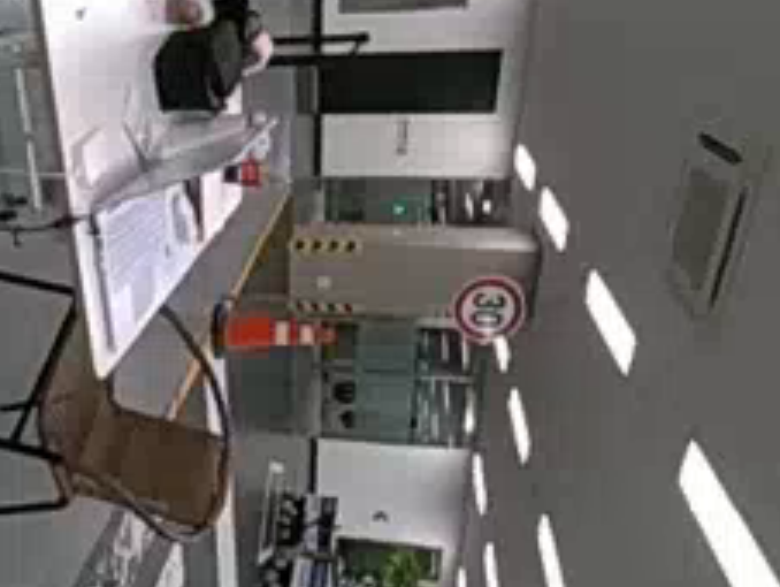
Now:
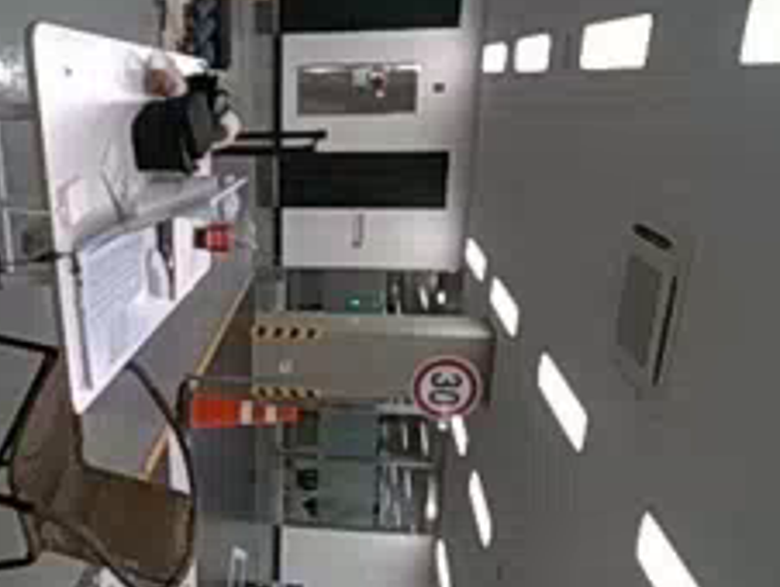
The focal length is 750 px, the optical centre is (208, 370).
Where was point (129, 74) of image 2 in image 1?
[149, 3]
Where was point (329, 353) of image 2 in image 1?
[368, 268]
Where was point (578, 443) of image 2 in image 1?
[624, 363]
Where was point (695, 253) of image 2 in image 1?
[768, 168]
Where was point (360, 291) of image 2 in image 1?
[404, 198]
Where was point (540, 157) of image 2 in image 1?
[600, 56]
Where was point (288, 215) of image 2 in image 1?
[328, 122]
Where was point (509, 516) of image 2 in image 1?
[548, 435]
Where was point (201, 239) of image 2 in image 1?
[232, 175]
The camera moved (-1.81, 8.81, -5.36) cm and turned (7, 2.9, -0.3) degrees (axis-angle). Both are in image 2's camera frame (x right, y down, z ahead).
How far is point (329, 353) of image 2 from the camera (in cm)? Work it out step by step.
In image 1: (368, 268)
Lens distortion: small
Without the rotation = (368, 268) rotated by (-7, -2.9, 0.3) degrees = (328, 362)
Shift in y = 362 - 353 = 9 px, too small to triangulate
Estimated depth: about 859.7 cm
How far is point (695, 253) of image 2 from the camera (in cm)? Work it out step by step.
In image 1: (768, 168)
Lens distortion: too large to triangulate
Estimated depth: about 357.5 cm
